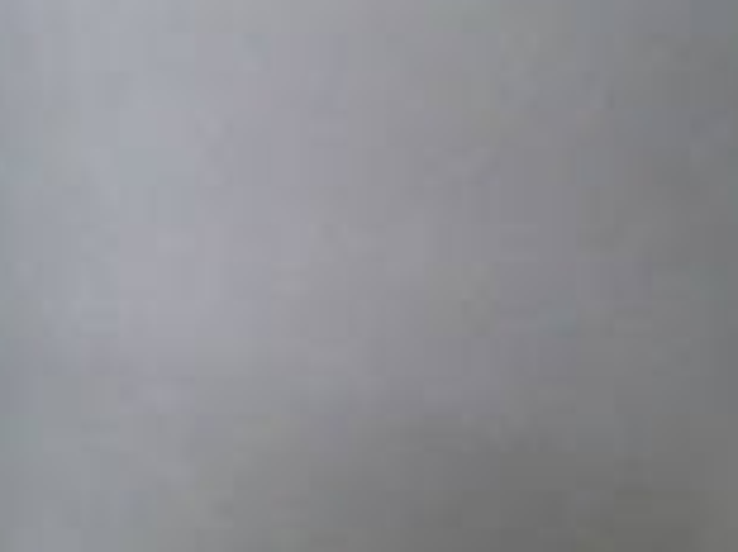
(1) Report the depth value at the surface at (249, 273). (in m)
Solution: about 0.067 m
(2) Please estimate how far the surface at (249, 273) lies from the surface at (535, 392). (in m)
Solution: about 0.020 m
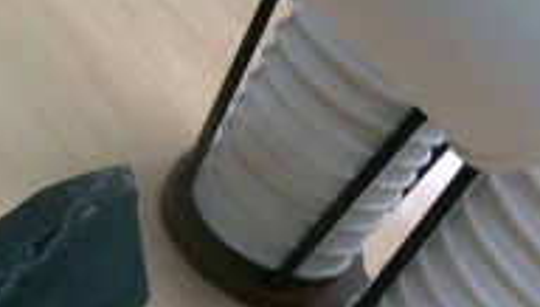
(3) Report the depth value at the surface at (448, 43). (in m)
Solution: about 0.107 m
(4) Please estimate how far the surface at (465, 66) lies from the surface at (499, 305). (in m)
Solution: about 0.121 m
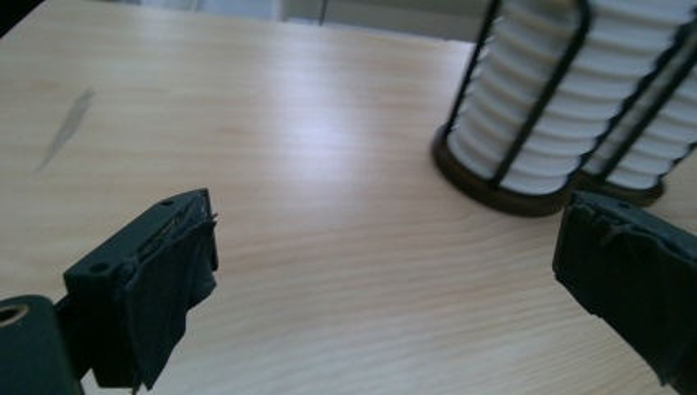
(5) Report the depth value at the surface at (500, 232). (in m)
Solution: about 0.221 m
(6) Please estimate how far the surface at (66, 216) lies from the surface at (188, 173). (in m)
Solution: about 0.061 m
